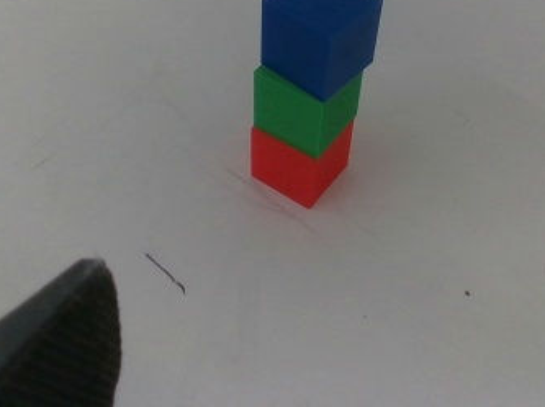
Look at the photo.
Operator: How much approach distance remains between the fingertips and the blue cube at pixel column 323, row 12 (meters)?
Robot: About 0.307 meters
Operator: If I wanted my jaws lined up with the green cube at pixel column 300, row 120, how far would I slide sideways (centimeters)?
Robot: Left 1.2 centimeters
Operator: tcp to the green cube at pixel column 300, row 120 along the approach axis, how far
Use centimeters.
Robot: About 32.5 centimeters
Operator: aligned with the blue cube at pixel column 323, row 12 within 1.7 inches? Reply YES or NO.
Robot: YES
